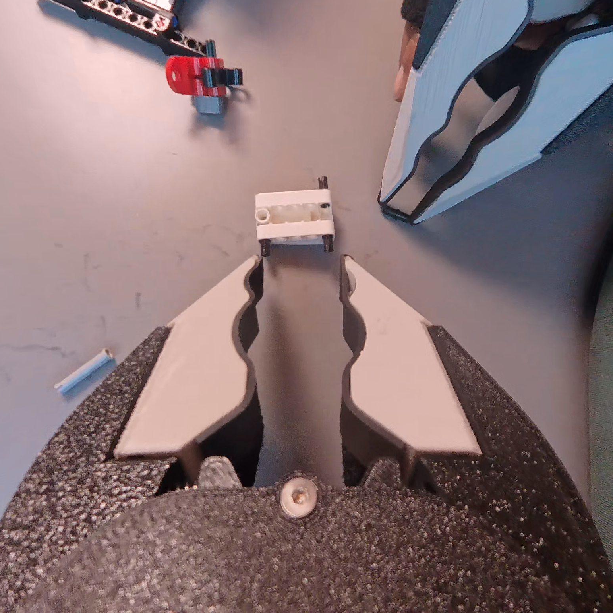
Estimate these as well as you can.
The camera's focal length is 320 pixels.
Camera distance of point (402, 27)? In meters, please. The camera is separated from point (402, 27) by 0.210 meters.
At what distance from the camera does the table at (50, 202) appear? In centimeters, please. From the viewpoint of this photo, the table at (50, 202) is 15.5 centimeters away.
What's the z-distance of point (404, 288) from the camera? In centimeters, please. The range from the camera to point (404, 288) is 17.9 centimeters.
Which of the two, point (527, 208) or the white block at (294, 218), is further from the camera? Between point (527, 208) and the white block at (294, 218), the greater distance from the camera belongs to point (527, 208).
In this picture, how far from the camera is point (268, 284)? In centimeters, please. The distance from the camera to point (268, 284) is 16.7 centimeters.
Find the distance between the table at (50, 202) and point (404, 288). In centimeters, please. The vector from the table at (50, 202) to point (404, 288) has a length of 18.6 centimeters.
